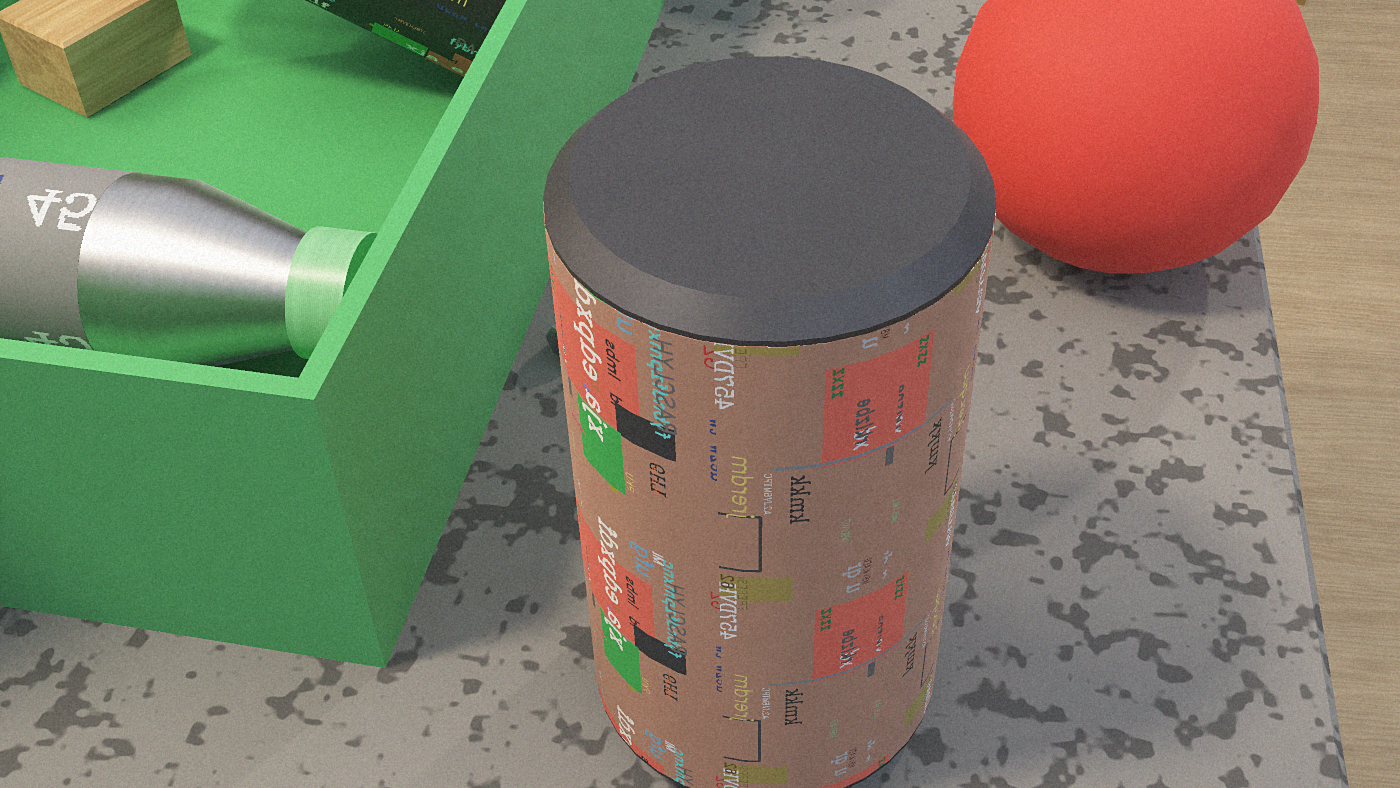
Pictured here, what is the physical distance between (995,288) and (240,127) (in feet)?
0.697

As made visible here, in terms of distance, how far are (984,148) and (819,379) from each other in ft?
0.568

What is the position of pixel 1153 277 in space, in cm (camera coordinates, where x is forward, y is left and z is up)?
(40.1, -11.2, 2.9)

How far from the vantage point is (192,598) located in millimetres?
319

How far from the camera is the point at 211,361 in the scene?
1.196 feet

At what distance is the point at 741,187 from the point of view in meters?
0.231

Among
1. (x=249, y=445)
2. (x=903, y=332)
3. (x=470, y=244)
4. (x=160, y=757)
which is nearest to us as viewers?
(x=903, y=332)

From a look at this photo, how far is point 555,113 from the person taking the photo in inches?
15.48

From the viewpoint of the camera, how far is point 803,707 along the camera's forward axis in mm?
273

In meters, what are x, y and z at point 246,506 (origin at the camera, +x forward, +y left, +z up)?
(0.294, 0.082, -0.020)

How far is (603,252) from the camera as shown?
0.730ft

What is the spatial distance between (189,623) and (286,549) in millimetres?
39

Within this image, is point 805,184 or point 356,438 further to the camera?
point 356,438

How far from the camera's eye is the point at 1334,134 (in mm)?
1647

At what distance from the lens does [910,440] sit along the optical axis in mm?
237

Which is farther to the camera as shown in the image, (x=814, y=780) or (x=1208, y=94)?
(x=1208, y=94)

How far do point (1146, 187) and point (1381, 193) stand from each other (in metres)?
1.354

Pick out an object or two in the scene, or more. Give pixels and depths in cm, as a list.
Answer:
- bottle (161,267): 34.9 cm
